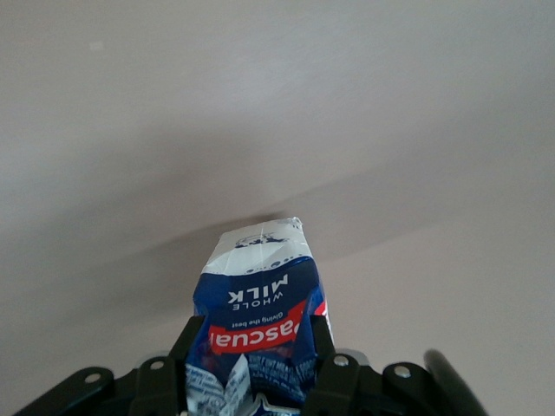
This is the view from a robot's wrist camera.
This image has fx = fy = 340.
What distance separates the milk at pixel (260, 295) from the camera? 15.6 cm.
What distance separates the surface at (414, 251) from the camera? 38.1 cm.
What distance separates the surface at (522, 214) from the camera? 38.8 cm.
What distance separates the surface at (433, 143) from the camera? 34.9 cm.
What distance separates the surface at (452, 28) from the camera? 32.0 cm.
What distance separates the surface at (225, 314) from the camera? 14.6 cm.
